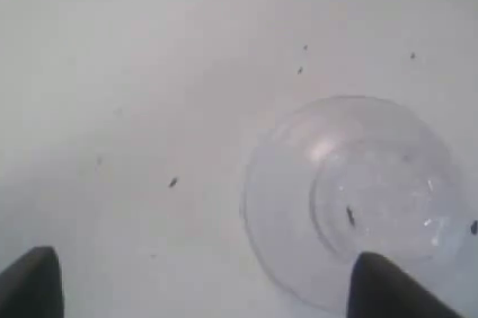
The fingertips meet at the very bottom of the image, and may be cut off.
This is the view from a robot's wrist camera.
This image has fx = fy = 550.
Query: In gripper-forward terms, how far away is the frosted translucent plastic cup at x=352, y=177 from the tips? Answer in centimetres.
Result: Projected onto the approach axis, the distance from the fingertips to the frosted translucent plastic cup at x=352, y=177 comes to 12.0 cm.
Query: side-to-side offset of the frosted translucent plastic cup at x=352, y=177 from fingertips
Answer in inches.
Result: Relative to the jaws, the side-to-side position of the frosted translucent plastic cup at x=352, y=177 is 2.5 in right.
